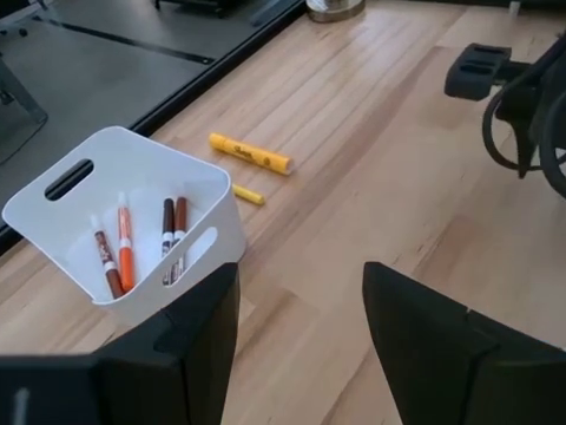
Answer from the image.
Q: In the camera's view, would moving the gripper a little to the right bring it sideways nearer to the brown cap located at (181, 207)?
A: No
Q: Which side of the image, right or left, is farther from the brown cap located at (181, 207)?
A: Right
